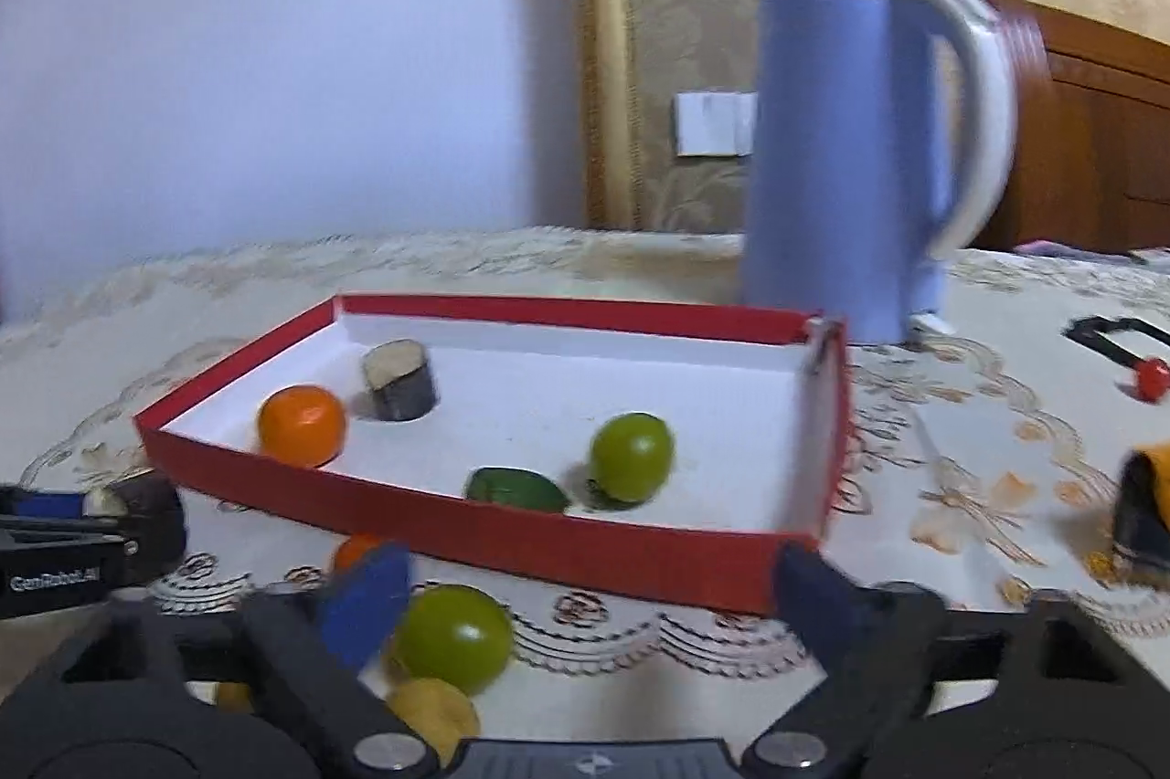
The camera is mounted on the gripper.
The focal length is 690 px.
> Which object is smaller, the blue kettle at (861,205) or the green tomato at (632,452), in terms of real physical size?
green tomato
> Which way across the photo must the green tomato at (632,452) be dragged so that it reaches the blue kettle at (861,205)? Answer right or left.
right
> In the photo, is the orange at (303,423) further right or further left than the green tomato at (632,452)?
left
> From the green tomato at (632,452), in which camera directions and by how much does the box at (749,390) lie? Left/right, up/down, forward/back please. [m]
right 0.066, up 0.023, forward 0.090
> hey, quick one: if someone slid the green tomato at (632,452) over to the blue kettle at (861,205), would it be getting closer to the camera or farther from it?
farther
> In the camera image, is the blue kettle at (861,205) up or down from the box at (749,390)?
up
